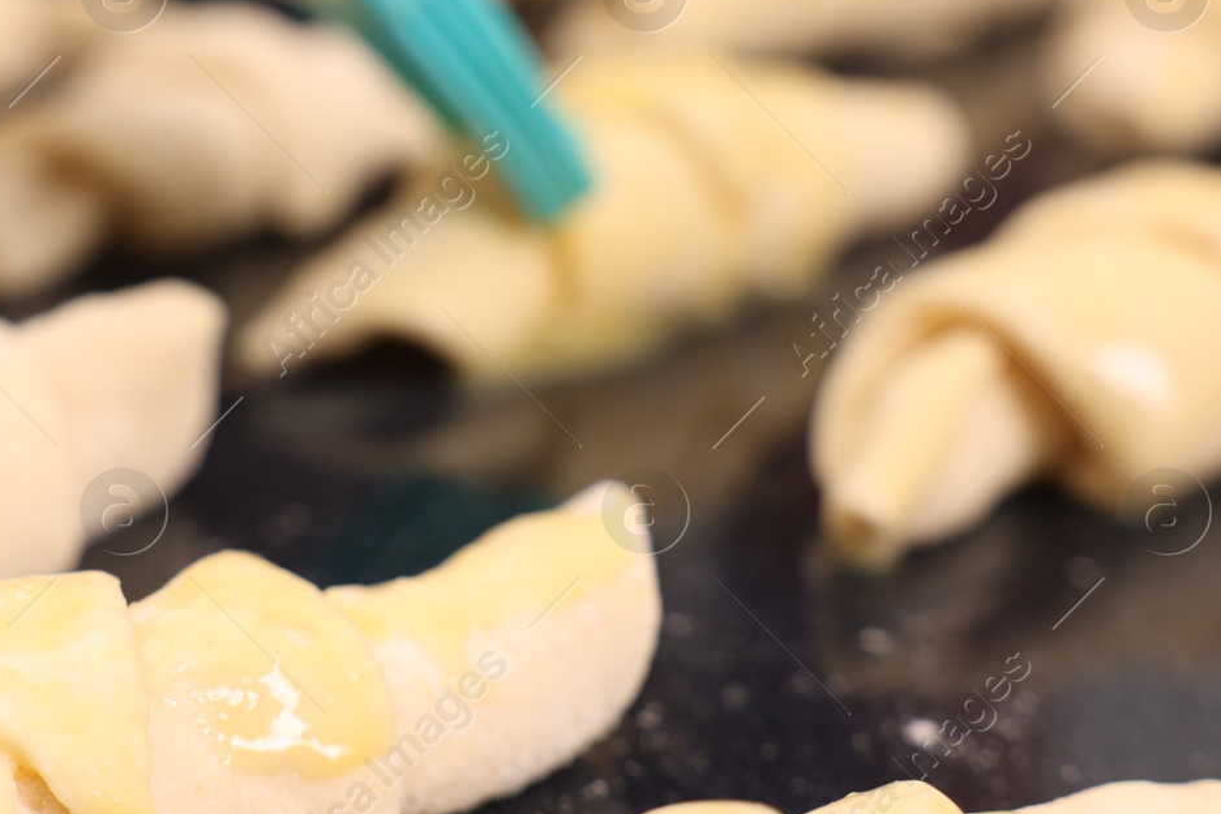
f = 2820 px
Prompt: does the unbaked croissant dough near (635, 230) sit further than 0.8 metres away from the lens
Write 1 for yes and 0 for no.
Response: 0

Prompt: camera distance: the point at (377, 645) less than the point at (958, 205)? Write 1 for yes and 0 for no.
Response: 1

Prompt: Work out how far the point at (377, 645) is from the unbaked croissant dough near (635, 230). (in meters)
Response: The actual distance between the point at (377, 645) and the unbaked croissant dough near (635, 230) is close to 0.096 metres.

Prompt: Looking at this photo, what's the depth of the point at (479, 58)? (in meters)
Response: The range from the camera to the point at (479, 58) is 0.355 metres.

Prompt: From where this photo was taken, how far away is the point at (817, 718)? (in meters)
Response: The image puts the point at (817, 718) at a depth of 0.305 metres.

